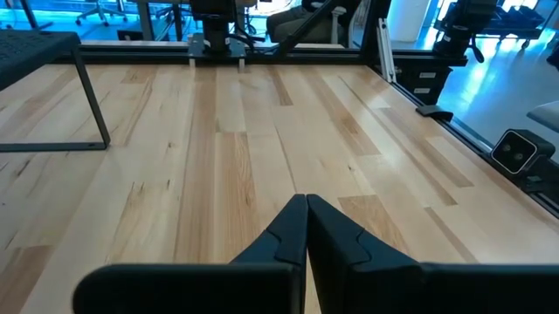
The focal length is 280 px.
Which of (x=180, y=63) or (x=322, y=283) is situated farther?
(x=180, y=63)

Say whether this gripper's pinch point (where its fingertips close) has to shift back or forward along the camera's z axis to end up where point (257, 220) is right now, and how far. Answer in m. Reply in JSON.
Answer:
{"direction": "forward", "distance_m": 0.180}

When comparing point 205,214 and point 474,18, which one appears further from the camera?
point 474,18

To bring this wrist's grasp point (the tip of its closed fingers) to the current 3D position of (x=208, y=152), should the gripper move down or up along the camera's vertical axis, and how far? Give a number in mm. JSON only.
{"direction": "up", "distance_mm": 30}

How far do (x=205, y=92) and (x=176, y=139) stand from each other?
0.165m

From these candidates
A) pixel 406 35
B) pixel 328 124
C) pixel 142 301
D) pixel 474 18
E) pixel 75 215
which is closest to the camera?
pixel 142 301

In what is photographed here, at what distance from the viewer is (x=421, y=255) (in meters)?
0.267

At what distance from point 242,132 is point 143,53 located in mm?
383

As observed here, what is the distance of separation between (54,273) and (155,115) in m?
0.273

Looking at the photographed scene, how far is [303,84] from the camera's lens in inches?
23.50

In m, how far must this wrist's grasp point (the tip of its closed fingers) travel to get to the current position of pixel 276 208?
0.197

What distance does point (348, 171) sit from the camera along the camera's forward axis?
1.197 ft

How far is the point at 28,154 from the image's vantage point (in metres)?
0.346

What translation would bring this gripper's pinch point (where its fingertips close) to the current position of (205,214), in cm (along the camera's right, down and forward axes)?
(-8.8, 3.6, 18.2)

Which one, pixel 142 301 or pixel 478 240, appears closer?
pixel 142 301

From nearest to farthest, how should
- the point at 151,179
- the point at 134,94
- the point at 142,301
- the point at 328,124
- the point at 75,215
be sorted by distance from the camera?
1. the point at 142,301
2. the point at 75,215
3. the point at 151,179
4. the point at 328,124
5. the point at 134,94

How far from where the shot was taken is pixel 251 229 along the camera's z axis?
27.8cm

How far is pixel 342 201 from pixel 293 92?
298 millimetres

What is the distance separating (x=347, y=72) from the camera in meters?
0.673

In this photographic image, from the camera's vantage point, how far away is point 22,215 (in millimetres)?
272

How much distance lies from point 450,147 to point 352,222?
1.384 ft

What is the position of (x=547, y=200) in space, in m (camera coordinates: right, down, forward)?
(0.322, 0.048, 0.339)

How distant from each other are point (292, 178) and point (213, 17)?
0.437 metres

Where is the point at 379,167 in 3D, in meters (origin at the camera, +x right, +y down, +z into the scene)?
(0.130, 0.010, 0.374)

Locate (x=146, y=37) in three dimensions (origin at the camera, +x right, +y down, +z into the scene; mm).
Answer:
(-859, -785, 1783)

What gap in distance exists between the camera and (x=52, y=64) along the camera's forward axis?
595 mm

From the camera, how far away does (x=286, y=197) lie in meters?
0.318
